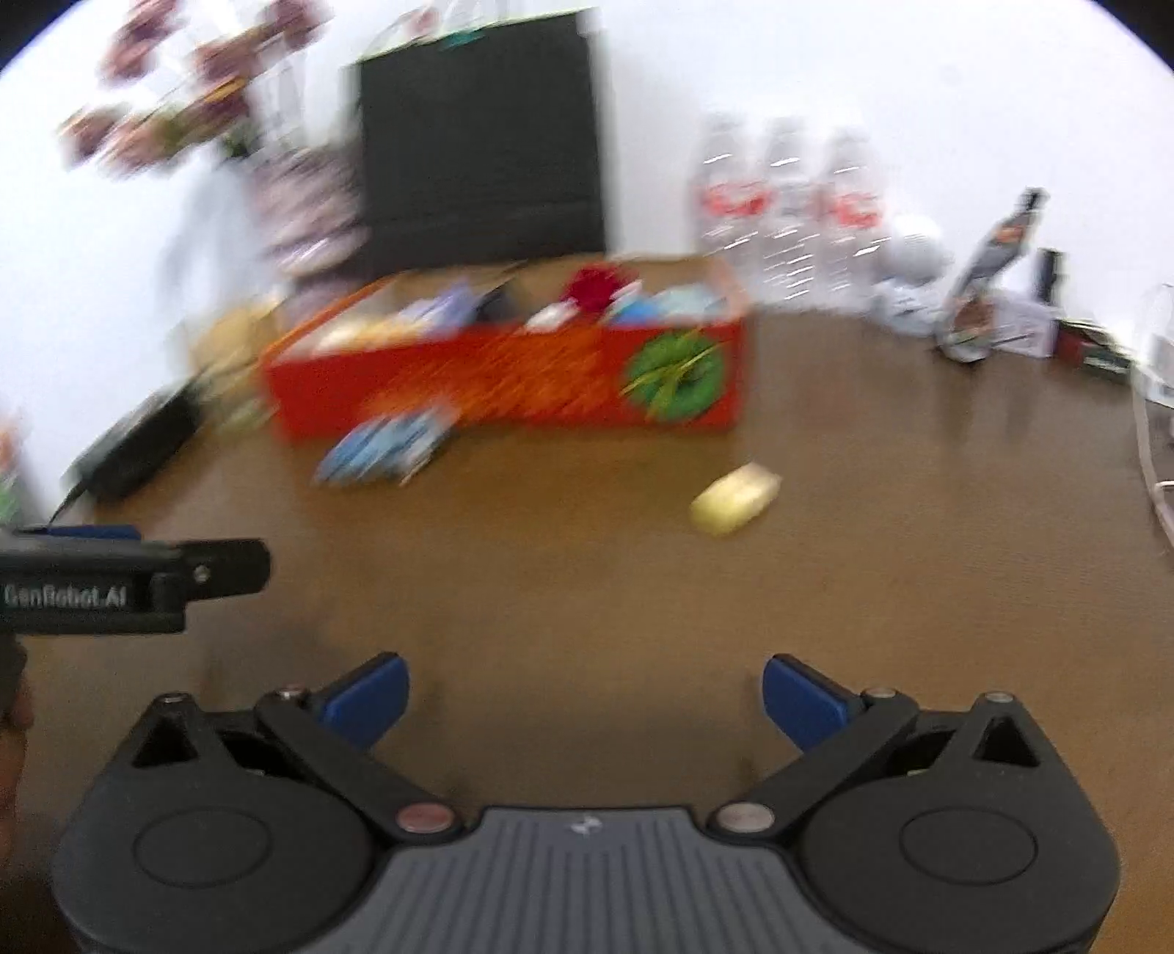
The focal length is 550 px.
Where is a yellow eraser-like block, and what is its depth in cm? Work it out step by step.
Pixel: (731, 501)
Opposite edges: (720, 477), (751, 519)
Apparent span = √((751 − 720)² + (519 − 477)²) = 52 px
True span ≈ 2.5 cm
Distance = focal length × true span ÷ apparent span = 550 × 2.5 ÷ 52 = 26.4 cm
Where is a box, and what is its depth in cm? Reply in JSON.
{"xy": [679, 376], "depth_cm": 29.8}
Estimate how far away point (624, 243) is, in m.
0.554
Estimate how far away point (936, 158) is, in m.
0.414
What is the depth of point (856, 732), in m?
0.074
